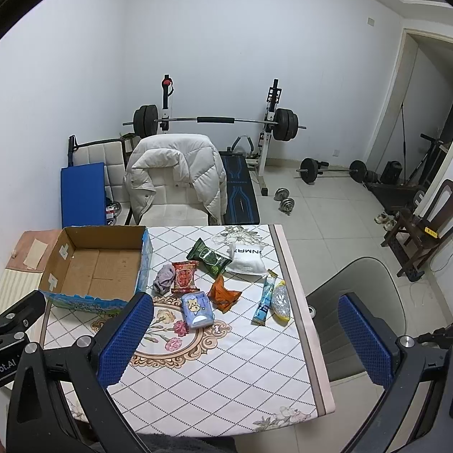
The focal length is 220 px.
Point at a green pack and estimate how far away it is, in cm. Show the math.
Location: (208, 261)
Edge pixels: (192, 248), (223, 270)
Apparent size = sqrt((223 - 192)**2 + (270 - 248)**2) = 38 px
Actual size ~ 12.5 cm
Depth = focal length * actual size / apparent size = 220 * 12.5 / 38 = 72.4 cm
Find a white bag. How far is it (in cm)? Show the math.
Location: (247, 261)
Edge pixels: (246, 274), (248, 245)
Apparent size = sqrt((248 - 246)**2 + (274 - 245)**2) = 29 px
Actual size ~ 9.7 cm
Depth = focal length * actual size / apparent size = 220 * 9.7 / 29 = 73.6 cm
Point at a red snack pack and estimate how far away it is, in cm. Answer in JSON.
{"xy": [184, 277], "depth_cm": 62.9}
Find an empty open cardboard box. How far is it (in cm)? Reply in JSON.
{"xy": [94, 267], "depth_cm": 61.8}
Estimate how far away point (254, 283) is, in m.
0.678
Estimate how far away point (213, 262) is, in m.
0.681
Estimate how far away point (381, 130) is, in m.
2.222
